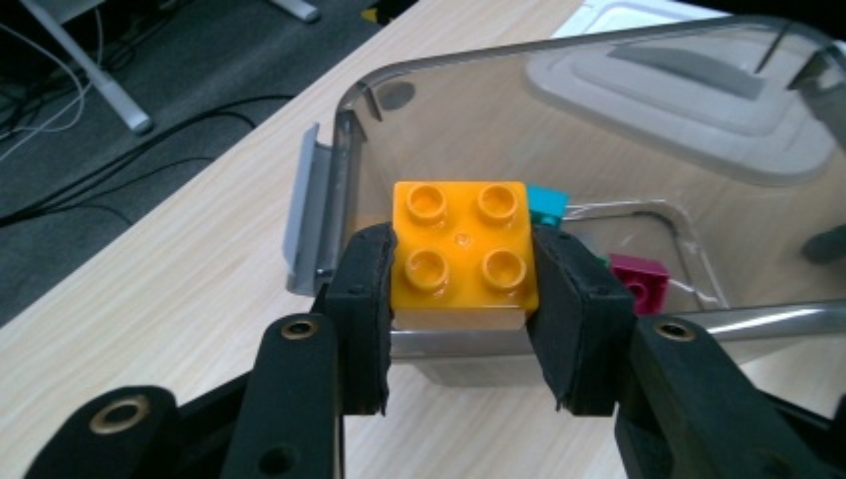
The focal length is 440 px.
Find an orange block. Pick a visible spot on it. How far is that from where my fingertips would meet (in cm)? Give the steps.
Where the fingertips would meet: at (459, 268), depth ≈ 11.4 cm
Orange block: at (461, 270), depth ≈ 9.7 cm
Ahead = object depth − fingertip depth = 9.7 − 11.4 = -1.7 cm
Right of the fingertips ≈ -0.1 cm
Down from the fingertips ≈ -0.1 cm
Straight-line distance = √(ahead² + right² + down²) = √((-1.7)² + (-0.1)² + (-0.1)²) = 1.7 cm
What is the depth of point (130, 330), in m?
0.32
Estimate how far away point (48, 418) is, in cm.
29.7
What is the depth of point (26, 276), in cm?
120.8
